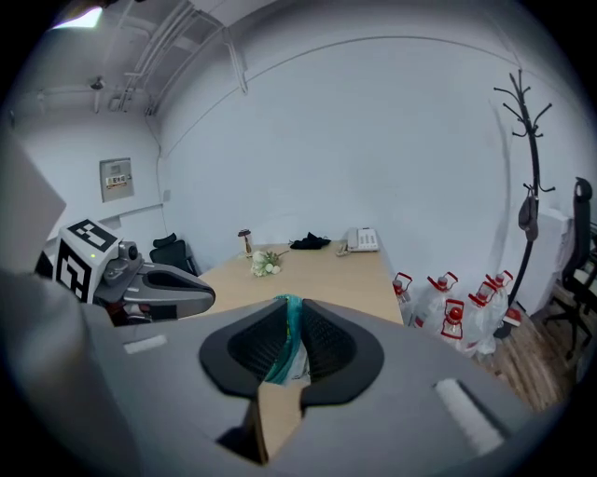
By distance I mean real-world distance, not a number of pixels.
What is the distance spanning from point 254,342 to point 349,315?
0.057 m

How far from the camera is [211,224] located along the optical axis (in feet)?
4.378

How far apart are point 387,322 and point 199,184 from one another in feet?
5.563

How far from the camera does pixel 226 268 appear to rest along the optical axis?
2.649ft

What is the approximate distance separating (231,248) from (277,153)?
96.5 cm

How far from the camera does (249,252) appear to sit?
0.894 meters

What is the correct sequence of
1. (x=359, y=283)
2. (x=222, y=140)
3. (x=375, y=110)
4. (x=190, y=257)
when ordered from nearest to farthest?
(x=359, y=283)
(x=375, y=110)
(x=222, y=140)
(x=190, y=257)

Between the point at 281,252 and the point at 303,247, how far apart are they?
0.505ft

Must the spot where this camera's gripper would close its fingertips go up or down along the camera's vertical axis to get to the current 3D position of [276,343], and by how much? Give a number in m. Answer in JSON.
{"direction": "down", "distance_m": 0.024}

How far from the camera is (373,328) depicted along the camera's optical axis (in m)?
0.060

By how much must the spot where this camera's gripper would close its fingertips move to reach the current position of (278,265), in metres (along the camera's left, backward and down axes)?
(0.100, -0.627, 0.119)

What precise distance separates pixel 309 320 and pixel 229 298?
1.794 feet

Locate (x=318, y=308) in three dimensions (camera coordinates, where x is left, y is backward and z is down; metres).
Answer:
(-0.013, -0.086, 0.050)

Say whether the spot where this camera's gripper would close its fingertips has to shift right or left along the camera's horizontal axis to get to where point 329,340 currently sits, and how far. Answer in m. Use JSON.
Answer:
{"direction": "right", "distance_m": 0.025}

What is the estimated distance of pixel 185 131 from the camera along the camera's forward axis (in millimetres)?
1138

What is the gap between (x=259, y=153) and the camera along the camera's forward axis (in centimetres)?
93.9

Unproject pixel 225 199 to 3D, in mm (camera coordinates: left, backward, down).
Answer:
(661, -1175, -305)

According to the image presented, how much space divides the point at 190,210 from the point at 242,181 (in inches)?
35.68

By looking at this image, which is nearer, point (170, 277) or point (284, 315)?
point (284, 315)

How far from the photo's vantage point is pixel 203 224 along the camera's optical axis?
138.4 cm

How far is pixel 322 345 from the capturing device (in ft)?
0.242

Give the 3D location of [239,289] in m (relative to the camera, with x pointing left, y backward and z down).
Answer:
(0.261, -0.573, 0.246)

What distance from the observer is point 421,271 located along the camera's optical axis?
29.41 inches

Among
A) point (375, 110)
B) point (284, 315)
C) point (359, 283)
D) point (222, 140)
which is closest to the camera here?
point (284, 315)

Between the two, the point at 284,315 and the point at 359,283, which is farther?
the point at 359,283

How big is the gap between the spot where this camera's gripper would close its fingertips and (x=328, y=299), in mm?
375

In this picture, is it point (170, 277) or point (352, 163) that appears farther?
point (352, 163)
